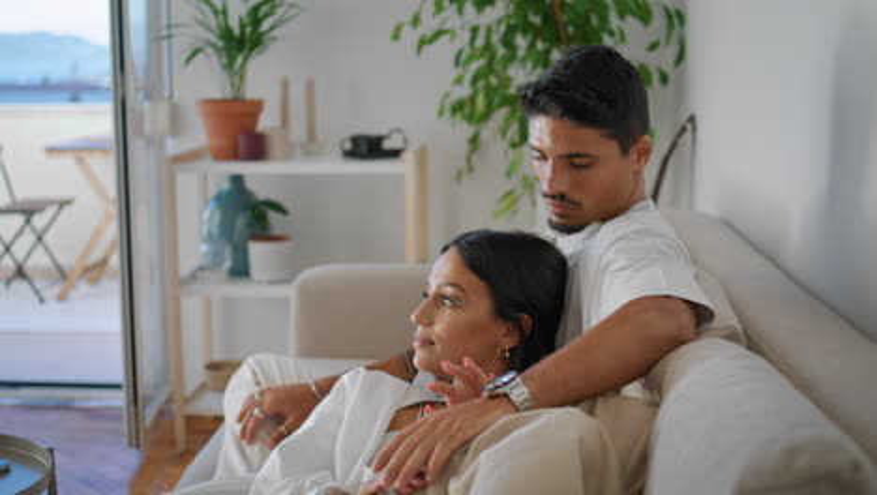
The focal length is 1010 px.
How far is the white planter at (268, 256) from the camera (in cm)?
296.7
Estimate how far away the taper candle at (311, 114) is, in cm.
309.2
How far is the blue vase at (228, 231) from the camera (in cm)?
300.2
